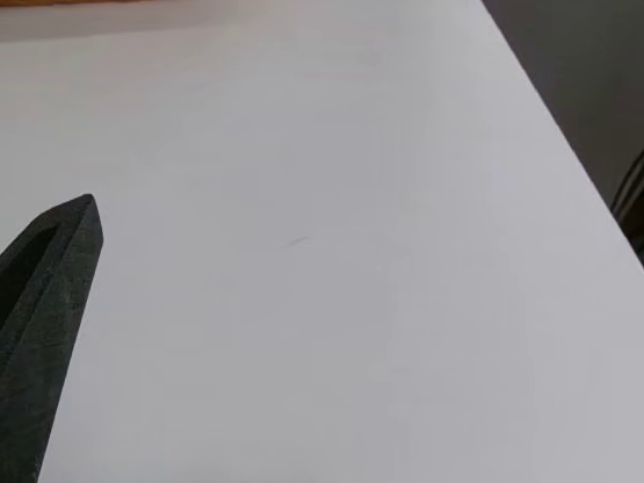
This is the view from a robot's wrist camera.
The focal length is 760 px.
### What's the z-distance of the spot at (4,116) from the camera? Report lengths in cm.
about 47.9 cm

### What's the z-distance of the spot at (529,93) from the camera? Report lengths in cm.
about 53.6 cm

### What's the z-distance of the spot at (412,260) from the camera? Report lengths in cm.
about 43.0 cm

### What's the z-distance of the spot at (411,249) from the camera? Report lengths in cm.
about 43.5 cm

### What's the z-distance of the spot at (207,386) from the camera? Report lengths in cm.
about 36.9 cm

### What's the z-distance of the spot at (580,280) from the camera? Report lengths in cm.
about 43.2 cm

